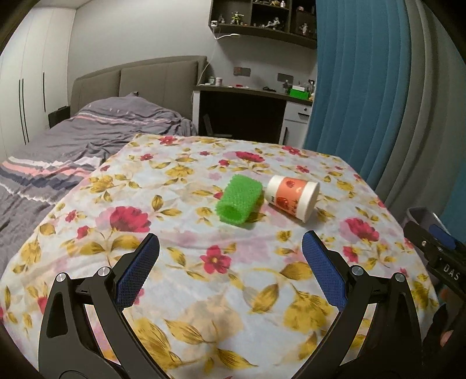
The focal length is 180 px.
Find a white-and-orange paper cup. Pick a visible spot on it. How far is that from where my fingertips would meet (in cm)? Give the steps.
Where the fingertips would meet: at (230, 231), depth: about 13.1 cm
White-and-orange paper cup: at (293, 197), depth: about 27.1 cm
Forward = object depth - fingertip depth = 27.1 - 13.1 = 14.0 cm
Right of the fingertips: about 10.0 cm
Down from the fingertips: about -1.5 cm
Distance = sqrt(forward^2 + right^2 + down^2) = sqrt(14.0^2 + 10.0^2 + (-1.5)^2) = 17.3 cm
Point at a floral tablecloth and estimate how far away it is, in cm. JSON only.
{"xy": [204, 271], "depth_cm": 20.0}
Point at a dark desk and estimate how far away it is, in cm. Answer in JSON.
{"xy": [242, 114], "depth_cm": 151.8}
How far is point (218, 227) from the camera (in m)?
0.267
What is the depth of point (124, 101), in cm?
129.6
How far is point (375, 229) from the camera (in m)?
0.276
